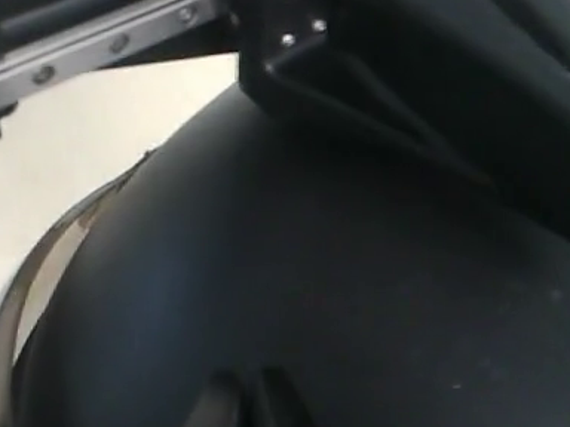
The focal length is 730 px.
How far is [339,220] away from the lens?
14.7cm

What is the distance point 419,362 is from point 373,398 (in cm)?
1.0

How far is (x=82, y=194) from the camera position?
2.203ft

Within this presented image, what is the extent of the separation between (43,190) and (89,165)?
0.162ft

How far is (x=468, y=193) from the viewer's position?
145mm

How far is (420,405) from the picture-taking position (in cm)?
12.5

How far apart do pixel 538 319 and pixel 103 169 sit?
0.604 metres

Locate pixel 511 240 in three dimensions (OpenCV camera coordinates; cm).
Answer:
(4.2, 0.5, 13.9)

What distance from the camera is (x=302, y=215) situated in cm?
15.0

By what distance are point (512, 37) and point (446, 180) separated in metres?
0.035

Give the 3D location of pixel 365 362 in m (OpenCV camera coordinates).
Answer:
(0.014, 0.027, 0.131)

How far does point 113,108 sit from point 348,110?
636 mm

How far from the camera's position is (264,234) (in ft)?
0.493

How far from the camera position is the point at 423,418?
12.3 cm

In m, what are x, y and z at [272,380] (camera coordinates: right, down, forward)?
(-0.002, 0.025, 0.110)

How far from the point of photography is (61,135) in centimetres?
72.5

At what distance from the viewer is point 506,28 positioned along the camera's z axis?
0.120m

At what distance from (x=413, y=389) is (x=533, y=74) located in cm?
5.5
